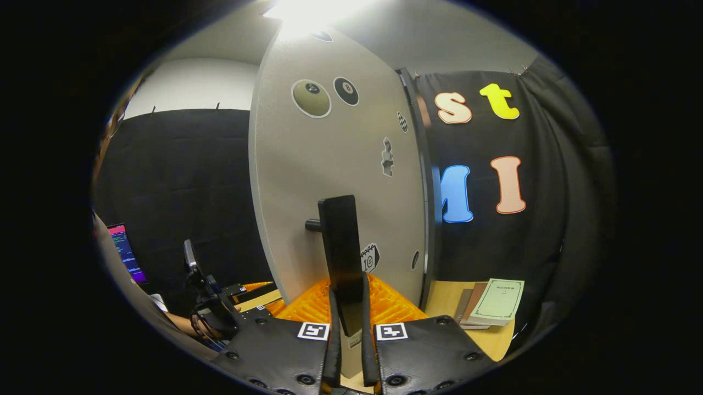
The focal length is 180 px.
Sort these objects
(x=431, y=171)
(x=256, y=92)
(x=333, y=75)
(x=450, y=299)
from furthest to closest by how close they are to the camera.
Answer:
(x=450, y=299) → (x=431, y=171) → (x=333, y=75) → (x=256, y=92)

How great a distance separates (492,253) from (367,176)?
80.6cm

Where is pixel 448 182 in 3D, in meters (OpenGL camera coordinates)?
(0.433, 0.096, -0.699)

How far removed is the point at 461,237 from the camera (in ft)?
2.215

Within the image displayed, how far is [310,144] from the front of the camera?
0.123m

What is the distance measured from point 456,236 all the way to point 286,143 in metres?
0.813

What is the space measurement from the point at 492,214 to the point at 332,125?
2.615 feet

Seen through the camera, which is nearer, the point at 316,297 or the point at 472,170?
the point at 316,297

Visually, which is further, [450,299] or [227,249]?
[227,249]

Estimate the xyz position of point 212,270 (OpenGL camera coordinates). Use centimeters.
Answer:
(-90.5, -50.5, -76.9)

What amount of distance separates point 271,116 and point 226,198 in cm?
110.8

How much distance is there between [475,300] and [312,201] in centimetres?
63.1

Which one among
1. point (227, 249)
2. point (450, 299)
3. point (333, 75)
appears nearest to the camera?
point (333, 75)

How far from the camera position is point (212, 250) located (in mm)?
799

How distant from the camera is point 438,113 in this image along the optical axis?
69.8 cm

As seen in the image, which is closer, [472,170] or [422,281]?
[422,281]

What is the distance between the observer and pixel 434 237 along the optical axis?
0.365m

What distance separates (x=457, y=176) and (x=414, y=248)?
0.556 m

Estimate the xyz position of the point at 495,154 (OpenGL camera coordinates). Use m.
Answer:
(0.646, 0.243, -0.567)

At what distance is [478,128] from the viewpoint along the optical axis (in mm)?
598

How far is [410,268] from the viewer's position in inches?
11.81

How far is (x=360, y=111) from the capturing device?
17.9 cm

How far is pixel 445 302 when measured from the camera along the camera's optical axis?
1.666 ft
